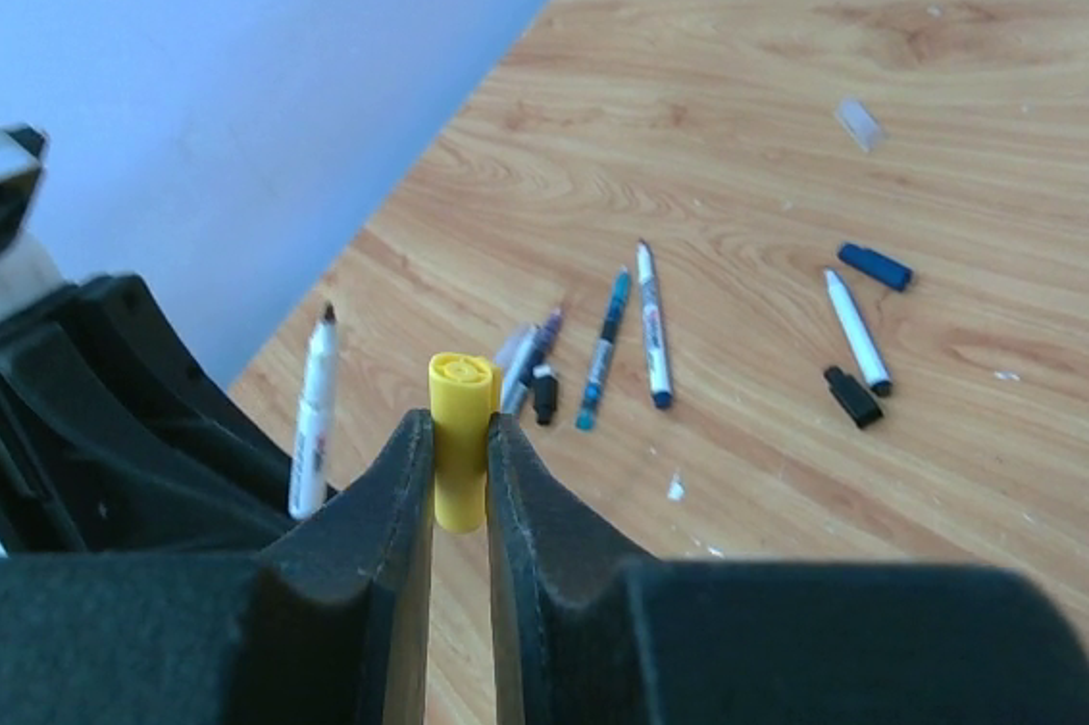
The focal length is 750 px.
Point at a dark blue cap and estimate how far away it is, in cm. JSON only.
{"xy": [882, 268], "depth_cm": 38.5}
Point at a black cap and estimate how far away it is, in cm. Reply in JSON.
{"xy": [851, 395], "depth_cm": 35.7}
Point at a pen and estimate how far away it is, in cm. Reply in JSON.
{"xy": [603, 350], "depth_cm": 47.2}
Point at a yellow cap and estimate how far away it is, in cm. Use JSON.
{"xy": [466, 383], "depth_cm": 13.5}
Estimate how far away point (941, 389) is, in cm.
34.3
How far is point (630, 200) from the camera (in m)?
0.55
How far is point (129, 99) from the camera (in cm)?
68.1
